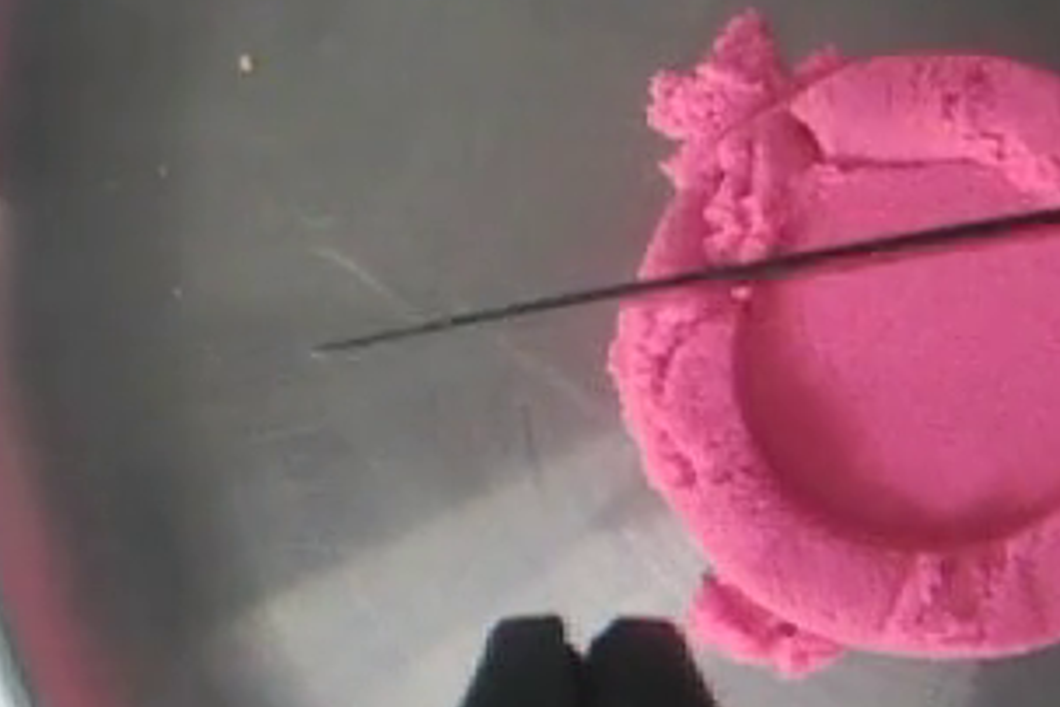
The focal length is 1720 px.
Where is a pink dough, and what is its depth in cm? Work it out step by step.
Pixel: (939, 358)
Endpoints: (901, 656), (959, 54)
Apparent span = sqrt((959 - 901)**2 + (656 - 54)**2) = 605 px
True span ~ 6.2 cm
Depth = focal length * true span / apparent span = 1720 * 6.2 / 605 = 17.6 cm
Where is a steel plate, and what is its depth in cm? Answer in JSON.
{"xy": [145, 225], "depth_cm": 21.1}
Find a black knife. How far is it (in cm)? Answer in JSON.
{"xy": [981, 225], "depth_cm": 17.6}
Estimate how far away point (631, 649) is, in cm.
11.0
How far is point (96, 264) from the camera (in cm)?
21.0
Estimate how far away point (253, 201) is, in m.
0.212
